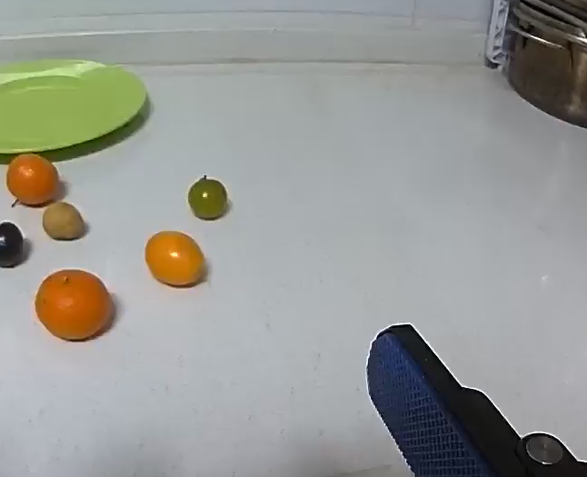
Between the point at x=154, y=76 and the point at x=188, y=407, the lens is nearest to the point at x=188, y=407.
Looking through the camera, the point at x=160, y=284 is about thirty-four centimetres away.
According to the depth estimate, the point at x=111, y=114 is forty-nine centimetres from the camera.
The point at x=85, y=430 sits twenty-five centimetres from the camera.
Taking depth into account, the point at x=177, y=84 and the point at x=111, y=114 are twelve centimetres apart.
